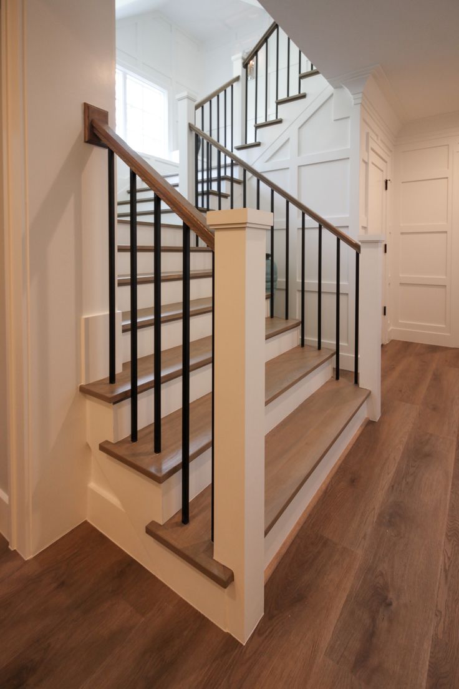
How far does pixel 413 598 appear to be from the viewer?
1.19m

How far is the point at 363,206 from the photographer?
10.7 feet

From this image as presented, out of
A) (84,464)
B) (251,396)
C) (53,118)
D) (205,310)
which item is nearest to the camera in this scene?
(251,396)

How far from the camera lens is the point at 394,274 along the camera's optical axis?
179 inches

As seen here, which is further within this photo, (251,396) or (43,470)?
(43,470)

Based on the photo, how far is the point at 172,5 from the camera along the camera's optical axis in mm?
5133

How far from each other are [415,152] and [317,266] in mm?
2054

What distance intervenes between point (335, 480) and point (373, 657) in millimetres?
823

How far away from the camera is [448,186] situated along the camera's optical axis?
4.09 meters

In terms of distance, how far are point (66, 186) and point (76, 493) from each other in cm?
109

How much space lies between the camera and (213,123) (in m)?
5.40

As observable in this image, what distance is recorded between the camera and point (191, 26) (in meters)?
5.51

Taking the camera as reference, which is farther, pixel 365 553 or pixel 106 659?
pixel 365 553

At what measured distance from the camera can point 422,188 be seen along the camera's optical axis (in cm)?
425

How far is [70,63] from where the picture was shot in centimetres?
127

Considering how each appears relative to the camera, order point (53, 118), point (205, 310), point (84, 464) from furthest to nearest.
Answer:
1. point (205, 310)
2. point (84, 464)
3. point (53, 118)

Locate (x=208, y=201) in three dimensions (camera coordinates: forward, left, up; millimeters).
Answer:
(3324, 175, 1201)

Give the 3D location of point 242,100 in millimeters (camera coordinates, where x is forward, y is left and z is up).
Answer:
(4086, -132, 2512)

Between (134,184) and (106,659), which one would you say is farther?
(134,184)

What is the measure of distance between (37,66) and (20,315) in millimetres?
748

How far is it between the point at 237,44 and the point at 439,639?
22.3 ft

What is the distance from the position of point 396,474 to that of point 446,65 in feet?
9.88

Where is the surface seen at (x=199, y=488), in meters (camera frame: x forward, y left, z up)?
(1.40, 0.11, -0.51)
